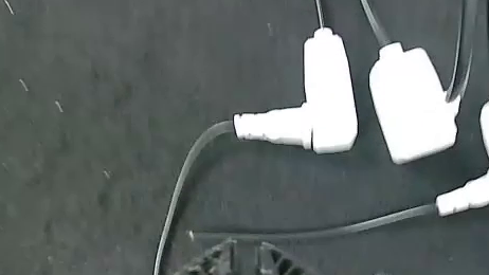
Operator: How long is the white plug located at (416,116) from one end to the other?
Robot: ~0.059 m
